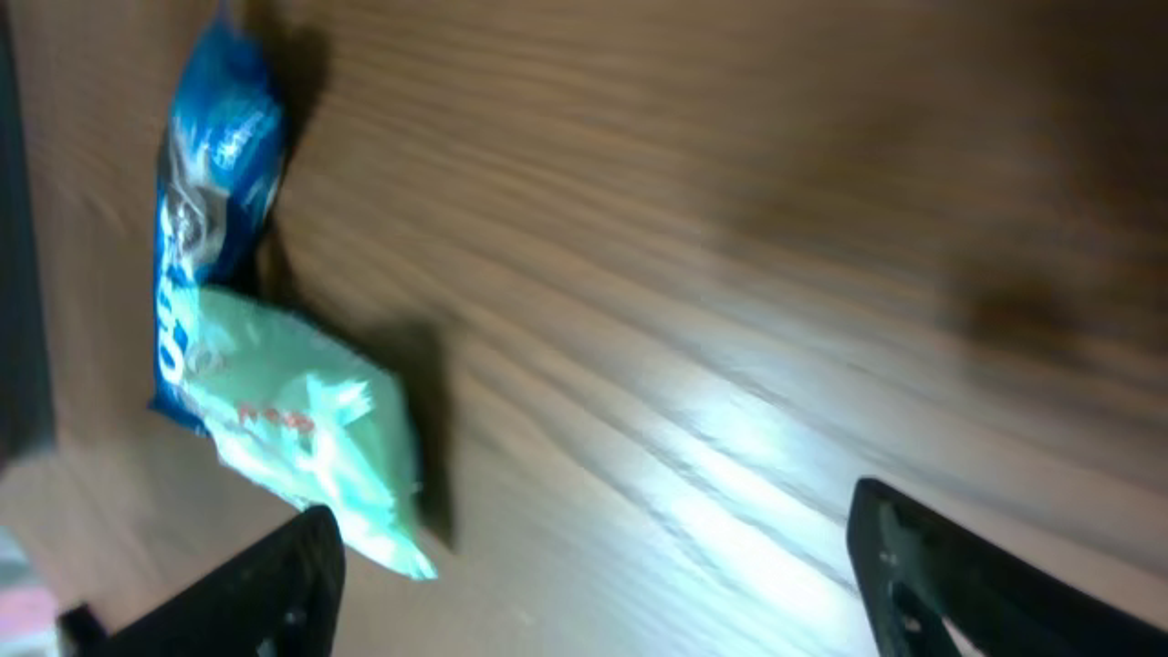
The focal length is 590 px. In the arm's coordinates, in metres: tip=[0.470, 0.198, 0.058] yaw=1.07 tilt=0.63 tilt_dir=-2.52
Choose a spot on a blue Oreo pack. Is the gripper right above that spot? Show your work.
Blue Oreo pack: pixel (221, 154)
Spot straight below the gripper: (716, 432)
Offset right in the picture ≈ -0.165 m
Offset up in the picture ≈ 0.074 m
Picture right, in the arm's axes = (cos(yaw), sin(yaw)) = (cos(1.07), sin(1.07)) = (0.480, 0.877)
Picture up, in the arm's axes = (-sin(yaw), cos(yaw)) = (-0.877, 0.480)
Move = offset right × picture right + offset up × picture up = -0.165 × (0.480, 0.877) + 0.074 × (-0.877, 0.480) = (-0.144, -0.109) m
Target = tip + move = (0.470, 0.198) + (-0.144, -0.109) = (0.326, 0.089) m
Distance to move = √((-0.144)² + (-0.109)²) = 0.181 m
Lined up (within 0.02 m)? 0.181 ≥ 0.02, so no
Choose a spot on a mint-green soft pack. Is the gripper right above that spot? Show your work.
Mint-green soft pack: pixel (298, 404)
Spot straight below the gripper: (716, 432)
Offset right in the picture ≈ -0.130 m
Offset up in the picture ≈ -0.008 m, ignoring height (the point only appears above the landing spot because of the viewpoint)
Picture right, in the arm's axes = (cos(yaw), sin(yaw)) = (cos(1.07), sin(1.07)) = (0.480, 0.877)
Picture up, in the arm's axes = (-sin(yaw), cos(yaw)) = (-0.877, 0.480)
Move = offset right × picture right + offset up × picture up = -0.130 × (0.480, 0.877) + (-0.008) × (-0.877, 0.480) = (-0.055, -0.118) m
Target = tip + move = (0.470, 0.198) + (-0.055, -0.118) = (0.415, 0.080) m
Distance to move = √((-0.055)² + (-0.118)²) = 0.130 m
Lined up (within 0.02 m)? 0.130 ≥ 0.02, so no
